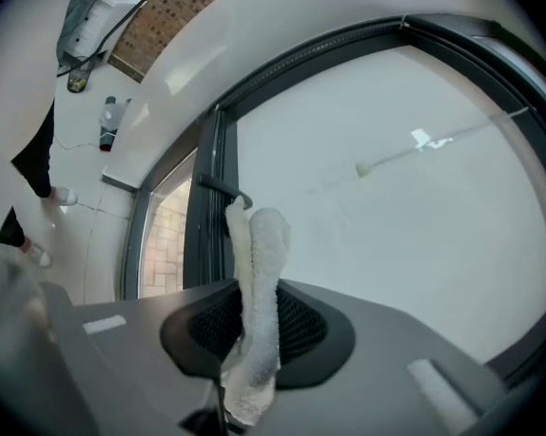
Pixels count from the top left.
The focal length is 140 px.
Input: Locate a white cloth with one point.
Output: (259, 255)
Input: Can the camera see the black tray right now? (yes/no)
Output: no
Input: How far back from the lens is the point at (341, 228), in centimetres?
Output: 20.0
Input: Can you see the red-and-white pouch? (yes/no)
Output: no
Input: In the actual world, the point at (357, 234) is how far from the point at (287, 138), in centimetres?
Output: 25.2
